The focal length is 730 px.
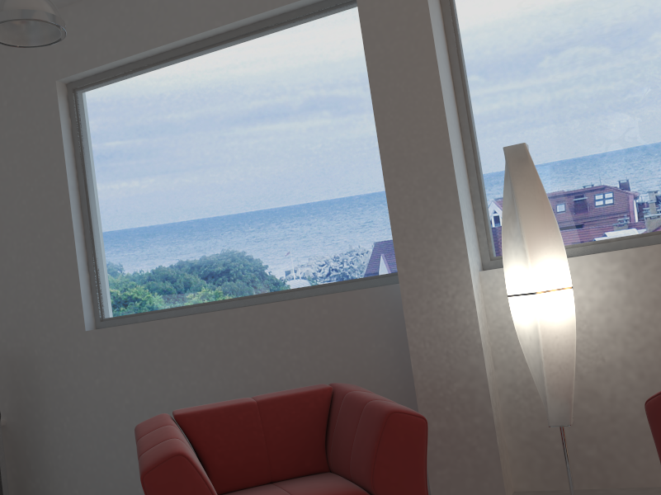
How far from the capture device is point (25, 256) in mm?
5369

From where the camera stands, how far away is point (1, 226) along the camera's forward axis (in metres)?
5.47

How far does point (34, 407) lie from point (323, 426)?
9.11ft

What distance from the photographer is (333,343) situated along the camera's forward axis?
4.36 meters

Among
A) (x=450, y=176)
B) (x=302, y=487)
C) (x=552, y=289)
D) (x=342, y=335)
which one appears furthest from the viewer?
(x=342, y=335)

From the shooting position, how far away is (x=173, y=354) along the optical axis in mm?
4829

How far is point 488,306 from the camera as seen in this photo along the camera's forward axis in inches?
157

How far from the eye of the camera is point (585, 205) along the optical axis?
3.92 m

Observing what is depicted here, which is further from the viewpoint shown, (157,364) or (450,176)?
(157,364)

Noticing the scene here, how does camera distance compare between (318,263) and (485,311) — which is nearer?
(485,311)

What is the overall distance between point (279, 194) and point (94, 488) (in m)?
2.43

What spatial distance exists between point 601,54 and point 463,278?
4.64 ft

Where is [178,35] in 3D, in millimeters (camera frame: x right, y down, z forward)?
(-1000, -1401, 4844)

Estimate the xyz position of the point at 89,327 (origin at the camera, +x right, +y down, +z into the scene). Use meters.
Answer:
(-1.69, 0.56, 5.17)

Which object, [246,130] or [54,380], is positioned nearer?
[246,130]

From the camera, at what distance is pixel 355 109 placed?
447 centimetres

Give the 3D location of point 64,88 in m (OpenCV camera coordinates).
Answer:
(-1.93, -1.15, 5.34)

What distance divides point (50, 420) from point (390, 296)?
273 centimetres

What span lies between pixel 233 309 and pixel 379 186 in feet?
3.99

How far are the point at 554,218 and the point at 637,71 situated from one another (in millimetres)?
998

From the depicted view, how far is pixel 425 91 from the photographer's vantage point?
3.94 metres

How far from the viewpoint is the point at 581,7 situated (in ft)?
12.9

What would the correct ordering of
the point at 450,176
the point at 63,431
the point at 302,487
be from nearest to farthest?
1. the point at 302,487
2. the point at 450,176
3. the point at 63,431
